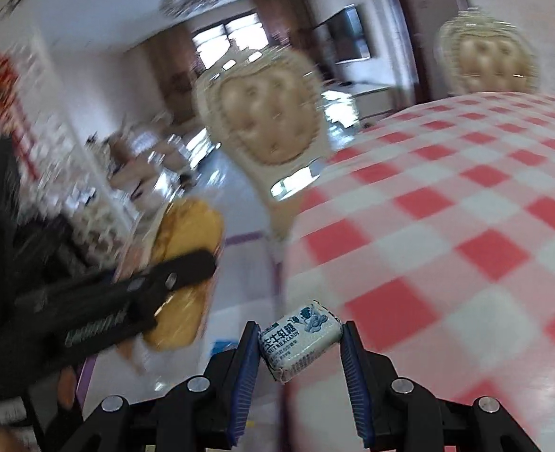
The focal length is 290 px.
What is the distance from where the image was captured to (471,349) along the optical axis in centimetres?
14.6

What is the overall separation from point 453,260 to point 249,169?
2.910ft

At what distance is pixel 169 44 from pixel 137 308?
5627mm

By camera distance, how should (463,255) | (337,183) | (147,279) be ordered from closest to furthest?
(147,279)
(463,255)
(337,183)

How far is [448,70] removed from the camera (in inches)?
38.69

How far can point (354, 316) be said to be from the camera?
209 millimetres

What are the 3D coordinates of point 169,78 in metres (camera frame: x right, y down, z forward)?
(-1.978, -2.703, 4.539)

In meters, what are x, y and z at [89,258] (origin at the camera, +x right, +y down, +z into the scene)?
(-1.328, 0.189, 1.725)

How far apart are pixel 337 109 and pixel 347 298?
11.572 feet

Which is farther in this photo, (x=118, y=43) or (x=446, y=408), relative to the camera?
(x=118, y=43)

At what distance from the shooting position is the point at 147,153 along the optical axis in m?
2.79

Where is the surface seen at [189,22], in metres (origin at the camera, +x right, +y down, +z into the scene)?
(-1.636, -3.658, 4.089)

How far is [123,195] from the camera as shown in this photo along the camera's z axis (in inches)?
70.38

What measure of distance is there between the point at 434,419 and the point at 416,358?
12.4cm

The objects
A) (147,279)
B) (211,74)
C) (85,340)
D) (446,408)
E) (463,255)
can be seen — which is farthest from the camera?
(211,74)

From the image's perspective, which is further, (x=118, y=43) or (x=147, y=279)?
(x=118, y=43)

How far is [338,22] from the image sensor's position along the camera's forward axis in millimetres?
3188

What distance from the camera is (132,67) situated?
425.7 centimetres

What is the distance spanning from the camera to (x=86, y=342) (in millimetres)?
90

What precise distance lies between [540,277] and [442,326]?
0.339 feet

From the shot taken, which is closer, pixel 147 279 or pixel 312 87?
pixel 147 279

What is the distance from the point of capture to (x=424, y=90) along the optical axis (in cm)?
227.8

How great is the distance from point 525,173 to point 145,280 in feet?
1.43
